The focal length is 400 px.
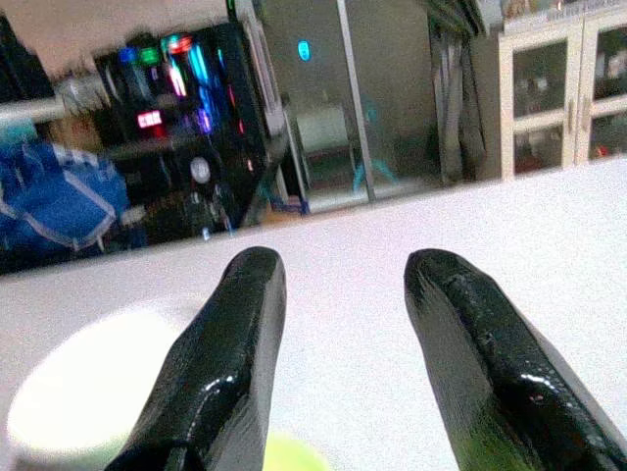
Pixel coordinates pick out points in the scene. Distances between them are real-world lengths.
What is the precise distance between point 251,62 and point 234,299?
4.023ft

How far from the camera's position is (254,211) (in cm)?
88.2

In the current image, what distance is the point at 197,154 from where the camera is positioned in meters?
1.00

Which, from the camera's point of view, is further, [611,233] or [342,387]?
[611,233]

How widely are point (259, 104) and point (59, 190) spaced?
58.2 cm

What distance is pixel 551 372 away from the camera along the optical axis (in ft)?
0.19

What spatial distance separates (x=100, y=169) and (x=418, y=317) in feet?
3.25

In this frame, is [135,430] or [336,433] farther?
[336,433]

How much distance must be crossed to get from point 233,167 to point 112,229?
0.33 m

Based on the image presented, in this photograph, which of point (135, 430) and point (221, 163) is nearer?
point (135, 430)

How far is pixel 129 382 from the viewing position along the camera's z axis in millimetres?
356

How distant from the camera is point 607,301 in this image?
331 millimetres

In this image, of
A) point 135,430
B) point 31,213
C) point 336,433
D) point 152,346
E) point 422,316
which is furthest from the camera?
point 31,213

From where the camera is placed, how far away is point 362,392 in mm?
295

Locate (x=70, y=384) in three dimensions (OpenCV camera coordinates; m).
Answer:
(-0.203, 0.126, 0.328)

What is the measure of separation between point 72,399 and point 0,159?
73.2 centimetres

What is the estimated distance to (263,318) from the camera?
0.07 meters

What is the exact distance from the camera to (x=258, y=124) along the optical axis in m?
1.16

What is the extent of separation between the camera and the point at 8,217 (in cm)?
80.8

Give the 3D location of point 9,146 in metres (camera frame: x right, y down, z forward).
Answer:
(-0.636, -0.176, 0.826)

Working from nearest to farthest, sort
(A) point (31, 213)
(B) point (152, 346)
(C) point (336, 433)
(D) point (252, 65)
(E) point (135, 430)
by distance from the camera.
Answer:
(E) point (135, 430)
(C) point (336, 433)
(B) point (152, 346)
(A) point (31, 213)
(D) point (252, 65)

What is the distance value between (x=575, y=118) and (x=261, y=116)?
49.41 inches

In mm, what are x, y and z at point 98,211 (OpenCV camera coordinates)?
(-460, -42, 843)
